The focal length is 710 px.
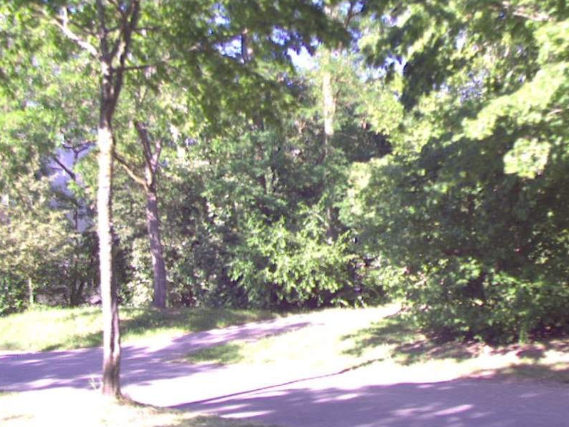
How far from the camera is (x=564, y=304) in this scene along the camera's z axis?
12941 millimetres

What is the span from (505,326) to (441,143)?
364 centimetres

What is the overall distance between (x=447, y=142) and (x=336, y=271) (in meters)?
8.68

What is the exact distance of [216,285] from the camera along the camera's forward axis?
22.7m

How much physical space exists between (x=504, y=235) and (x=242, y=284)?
10.1 m

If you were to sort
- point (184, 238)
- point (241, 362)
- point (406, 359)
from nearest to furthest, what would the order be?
point (406, 359)
point (241, 362)
point (184, 238)

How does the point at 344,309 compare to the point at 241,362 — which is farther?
the point at 344,309

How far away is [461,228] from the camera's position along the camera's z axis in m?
13.1

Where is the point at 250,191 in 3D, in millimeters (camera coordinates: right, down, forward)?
(-1104, -689, 23487)

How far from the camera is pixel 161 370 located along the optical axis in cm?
1342

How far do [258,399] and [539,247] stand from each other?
655cm

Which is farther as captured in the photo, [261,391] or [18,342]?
[18,342]

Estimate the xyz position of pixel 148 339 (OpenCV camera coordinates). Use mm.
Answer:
(-3596, 3246, 18637)

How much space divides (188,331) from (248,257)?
13.0 feet

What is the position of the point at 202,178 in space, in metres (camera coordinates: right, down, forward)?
(-2.93, -1.20, 25.79)

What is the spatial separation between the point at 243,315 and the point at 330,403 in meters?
12.6

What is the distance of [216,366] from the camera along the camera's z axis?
44.7 feet

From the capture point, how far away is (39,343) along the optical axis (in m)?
18.6

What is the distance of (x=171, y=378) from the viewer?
477 inches

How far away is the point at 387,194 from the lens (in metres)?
15.4

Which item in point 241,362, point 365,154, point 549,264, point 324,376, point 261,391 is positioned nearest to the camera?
point 261,391

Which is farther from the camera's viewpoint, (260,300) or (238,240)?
(238,240)

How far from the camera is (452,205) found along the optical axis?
12655 millimetres
